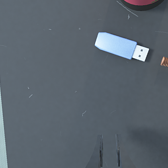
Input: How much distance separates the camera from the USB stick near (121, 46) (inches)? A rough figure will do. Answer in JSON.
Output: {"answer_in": 5}
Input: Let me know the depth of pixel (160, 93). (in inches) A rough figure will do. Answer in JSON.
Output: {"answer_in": 5}
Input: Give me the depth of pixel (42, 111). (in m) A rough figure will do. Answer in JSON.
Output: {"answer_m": 0.19}
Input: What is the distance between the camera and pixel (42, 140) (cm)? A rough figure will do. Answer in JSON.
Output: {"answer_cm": 19}
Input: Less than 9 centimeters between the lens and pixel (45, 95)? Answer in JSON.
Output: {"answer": false}
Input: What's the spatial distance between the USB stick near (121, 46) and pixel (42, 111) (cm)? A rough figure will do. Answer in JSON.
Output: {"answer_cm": 11}
